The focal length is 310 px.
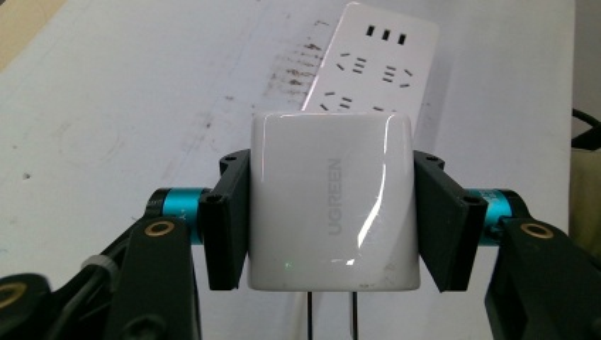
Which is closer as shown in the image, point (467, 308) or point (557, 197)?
point (467, 308)

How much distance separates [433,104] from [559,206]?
0.411 feet

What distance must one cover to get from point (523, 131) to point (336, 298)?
0.698ft

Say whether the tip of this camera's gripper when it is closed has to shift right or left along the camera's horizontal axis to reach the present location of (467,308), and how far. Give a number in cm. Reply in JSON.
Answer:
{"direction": "right", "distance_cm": 10.4}

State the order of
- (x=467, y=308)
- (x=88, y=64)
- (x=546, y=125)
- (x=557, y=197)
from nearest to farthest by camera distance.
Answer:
1. (x=467, y=308)
2. (x=557, y=197)
3. (x=546, y=125)
4. (x=88, y=64)

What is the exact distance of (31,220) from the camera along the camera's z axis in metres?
0.231

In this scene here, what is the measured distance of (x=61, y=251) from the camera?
0.222m

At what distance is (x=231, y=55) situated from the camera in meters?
0.293

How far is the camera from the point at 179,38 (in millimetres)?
302

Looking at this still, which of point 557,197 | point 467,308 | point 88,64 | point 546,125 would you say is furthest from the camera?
point 88,64

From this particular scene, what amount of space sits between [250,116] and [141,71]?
0.117 m

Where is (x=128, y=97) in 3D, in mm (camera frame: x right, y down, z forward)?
(-155, -66, 276)

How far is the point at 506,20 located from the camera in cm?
31.0

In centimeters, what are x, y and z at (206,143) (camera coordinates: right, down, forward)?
(-7.9, -2.2, 25.7)

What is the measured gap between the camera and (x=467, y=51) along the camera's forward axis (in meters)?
0.295

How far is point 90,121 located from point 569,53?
448mm

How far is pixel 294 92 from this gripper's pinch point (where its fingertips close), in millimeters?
181

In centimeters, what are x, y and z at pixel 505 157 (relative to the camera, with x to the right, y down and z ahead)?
(16.9, -1.0, 25.2)

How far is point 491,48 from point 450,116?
0.310ft

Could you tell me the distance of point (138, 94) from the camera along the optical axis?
27.6 cm

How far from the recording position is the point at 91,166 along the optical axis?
249 millimetres

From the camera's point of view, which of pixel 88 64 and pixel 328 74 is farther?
pixel 88 64

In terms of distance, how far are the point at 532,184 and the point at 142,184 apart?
0.310 meters

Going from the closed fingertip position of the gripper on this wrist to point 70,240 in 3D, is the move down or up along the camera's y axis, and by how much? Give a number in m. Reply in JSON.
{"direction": "down", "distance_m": 0.044}

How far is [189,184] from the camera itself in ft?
0.796

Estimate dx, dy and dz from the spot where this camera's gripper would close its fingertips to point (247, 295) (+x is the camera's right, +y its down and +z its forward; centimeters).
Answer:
(-4.6, 7.9, 9.8)

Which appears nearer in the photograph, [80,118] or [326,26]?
[80,118]
